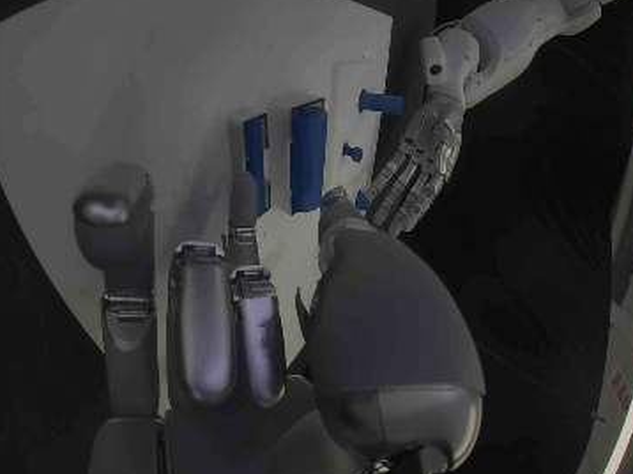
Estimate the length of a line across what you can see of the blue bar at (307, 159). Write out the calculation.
Actual size ≈ 2.9 cm
Edges: (290, 159), (323, 160)
Size in pixels = √((323 − 290)² + (160 − 159)²) = 33 px
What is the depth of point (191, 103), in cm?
12.7
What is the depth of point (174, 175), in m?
0.136
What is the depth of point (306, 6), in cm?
16.0
